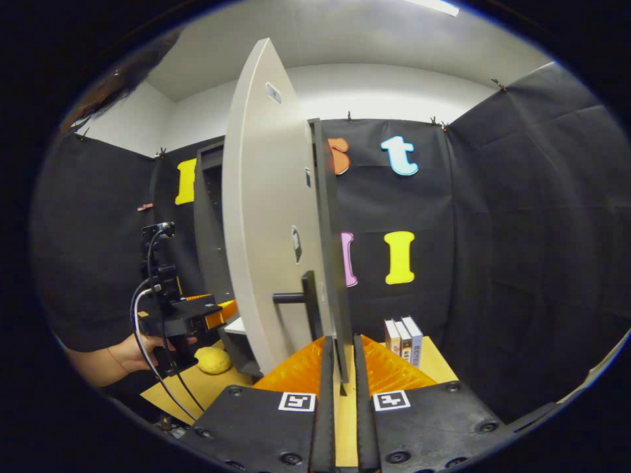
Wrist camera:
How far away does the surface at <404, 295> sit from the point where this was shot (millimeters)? 1009 mm
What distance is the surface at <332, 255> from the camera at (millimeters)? 458 mm
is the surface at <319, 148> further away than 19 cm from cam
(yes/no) yes
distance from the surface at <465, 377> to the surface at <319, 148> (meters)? 1.438 m
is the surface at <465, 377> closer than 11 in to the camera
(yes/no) no
